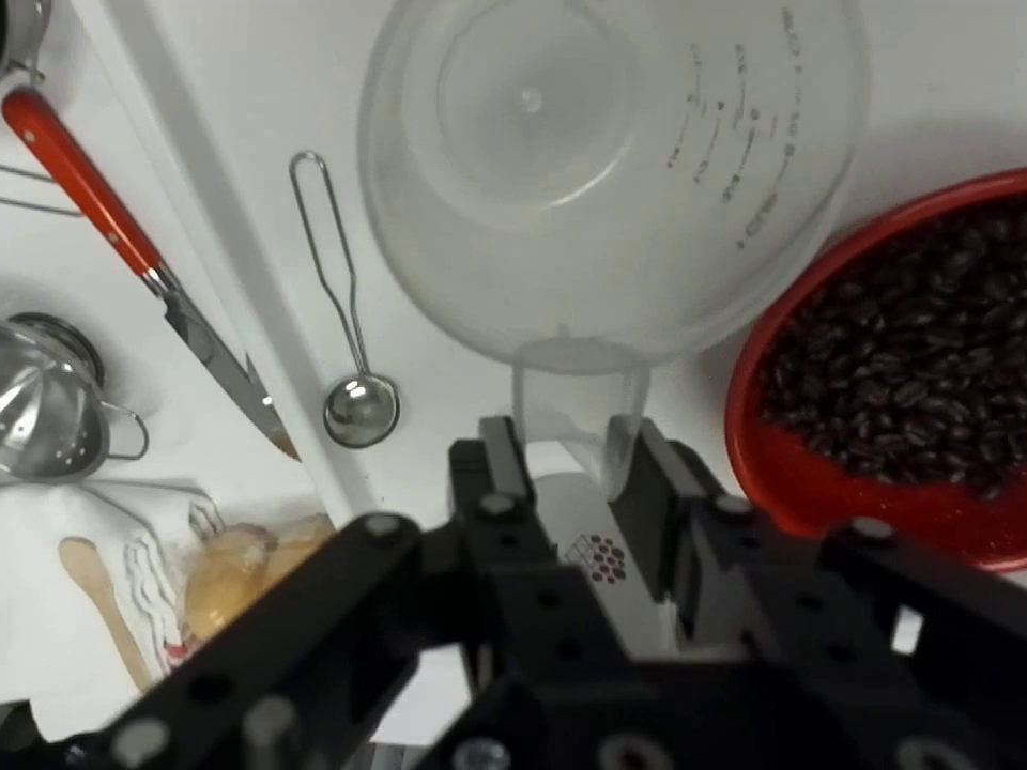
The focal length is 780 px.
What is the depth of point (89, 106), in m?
0.324
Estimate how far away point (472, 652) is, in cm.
12.4
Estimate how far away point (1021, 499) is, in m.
0.305
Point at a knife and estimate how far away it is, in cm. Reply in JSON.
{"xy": [86, 181], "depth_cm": 33.4}
